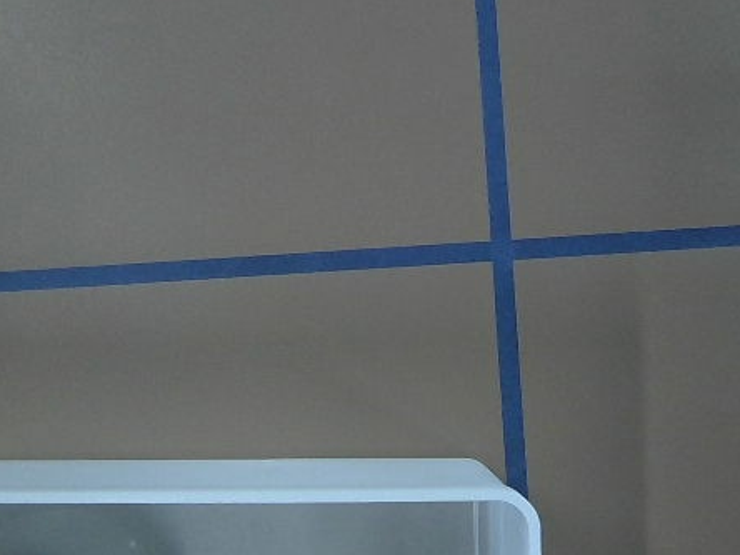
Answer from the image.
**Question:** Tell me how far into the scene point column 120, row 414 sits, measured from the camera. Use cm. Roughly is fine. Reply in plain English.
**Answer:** The range from the camera to point column 120, row 414 is 38 centimeters.

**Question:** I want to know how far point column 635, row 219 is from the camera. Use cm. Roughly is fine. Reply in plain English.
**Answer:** The range from the camera to point column 635, row 219 is 37 centimeters.

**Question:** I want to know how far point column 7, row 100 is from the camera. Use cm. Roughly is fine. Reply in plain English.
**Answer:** The depth of point column 7, row 100 is 40 centimeters.

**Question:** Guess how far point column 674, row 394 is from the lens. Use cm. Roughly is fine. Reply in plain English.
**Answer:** Point column 674, row 394 appears at a camera distance of 36 centimeters.

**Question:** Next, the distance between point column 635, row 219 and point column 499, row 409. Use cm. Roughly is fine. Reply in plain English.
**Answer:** As the crow flies, point column 635, row 219 to point column 499, row 409 is 11 centimeters.

